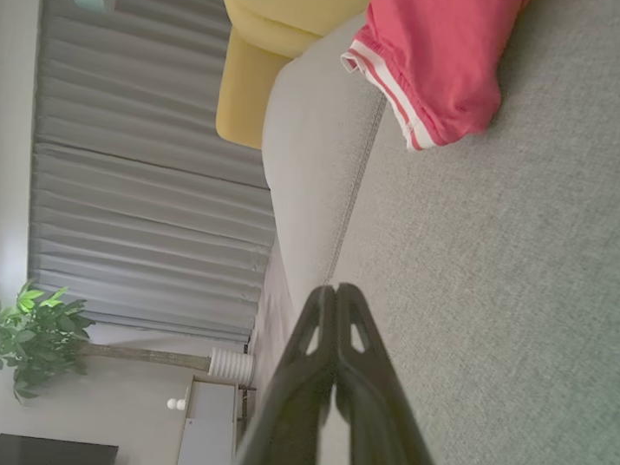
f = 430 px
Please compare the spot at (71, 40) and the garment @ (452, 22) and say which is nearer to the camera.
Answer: the garment @ (452, 22)
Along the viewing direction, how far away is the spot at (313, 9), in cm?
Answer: 107.7 cm
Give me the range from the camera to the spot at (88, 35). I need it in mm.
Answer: 3358 mm
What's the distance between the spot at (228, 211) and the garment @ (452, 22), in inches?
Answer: 147.0 in
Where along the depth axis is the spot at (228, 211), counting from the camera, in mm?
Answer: 3853 mm
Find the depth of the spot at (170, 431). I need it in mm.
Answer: 3010 mm
